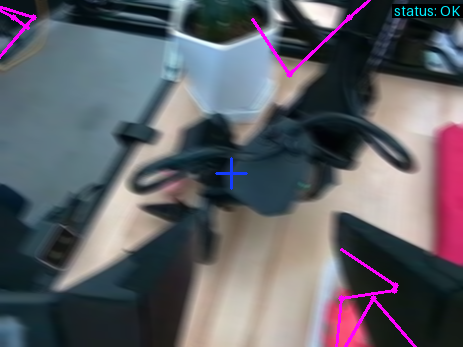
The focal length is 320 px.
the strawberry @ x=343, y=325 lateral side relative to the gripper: right
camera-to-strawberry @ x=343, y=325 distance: 283 millimetres
